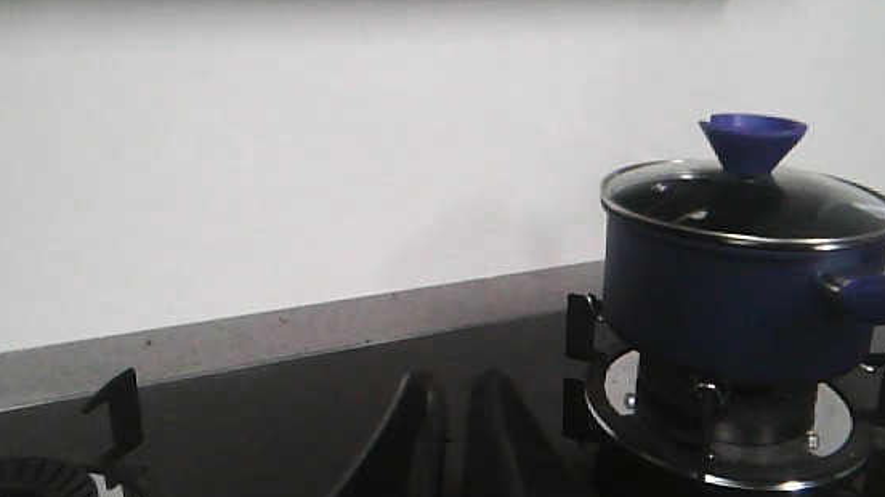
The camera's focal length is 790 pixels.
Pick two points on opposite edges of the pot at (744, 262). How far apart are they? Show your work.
Real span ≈ 17.8 cm
Opposite edges: (610, 326), (881, 194)
Span in the image = sqrt((881 - 610)^2 + (326 - 194)^2) = 301 px
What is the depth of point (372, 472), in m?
0.086
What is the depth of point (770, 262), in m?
0.410
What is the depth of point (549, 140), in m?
0.724
